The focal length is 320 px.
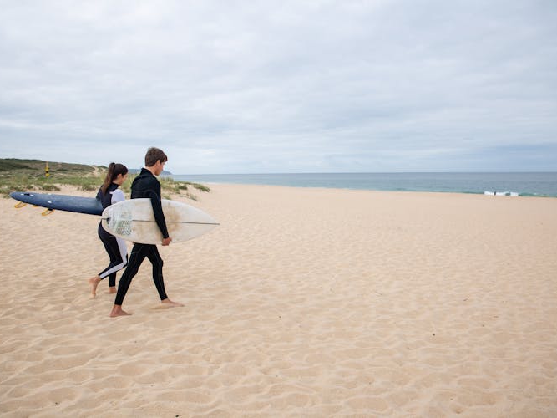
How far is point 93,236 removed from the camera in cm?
875

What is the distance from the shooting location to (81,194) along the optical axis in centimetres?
1562

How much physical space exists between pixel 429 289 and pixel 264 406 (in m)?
4.10

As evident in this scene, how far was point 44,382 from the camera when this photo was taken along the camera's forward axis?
2.74 m

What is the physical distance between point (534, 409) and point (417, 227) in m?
9.79

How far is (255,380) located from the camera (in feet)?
9.64

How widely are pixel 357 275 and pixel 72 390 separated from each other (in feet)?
16.0

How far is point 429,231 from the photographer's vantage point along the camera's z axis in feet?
37.0

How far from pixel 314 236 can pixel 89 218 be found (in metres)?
7.81

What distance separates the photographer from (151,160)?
3815 mm

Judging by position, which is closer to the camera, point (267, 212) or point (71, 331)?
point (71, 331)

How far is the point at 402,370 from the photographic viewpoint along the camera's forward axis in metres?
3.22

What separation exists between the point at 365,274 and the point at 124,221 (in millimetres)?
4475

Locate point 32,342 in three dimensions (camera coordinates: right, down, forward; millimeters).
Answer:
(-2597, 1405, 3360)

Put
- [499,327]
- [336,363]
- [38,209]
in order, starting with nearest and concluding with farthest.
[336,363], [499,327], [38,209]

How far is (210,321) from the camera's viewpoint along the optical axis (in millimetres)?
4083

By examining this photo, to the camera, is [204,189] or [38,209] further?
[204,189]

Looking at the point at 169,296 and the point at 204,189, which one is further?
the point at 204,189

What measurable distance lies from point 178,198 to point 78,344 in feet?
46.6

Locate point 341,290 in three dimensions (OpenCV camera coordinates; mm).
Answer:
(1073, 1379, 5450)

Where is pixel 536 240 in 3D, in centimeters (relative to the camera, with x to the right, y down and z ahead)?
(819, 100, 1030)

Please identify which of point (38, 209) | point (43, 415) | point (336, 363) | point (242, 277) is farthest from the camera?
point (38, 209)

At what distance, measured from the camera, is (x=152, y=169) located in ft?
12.5
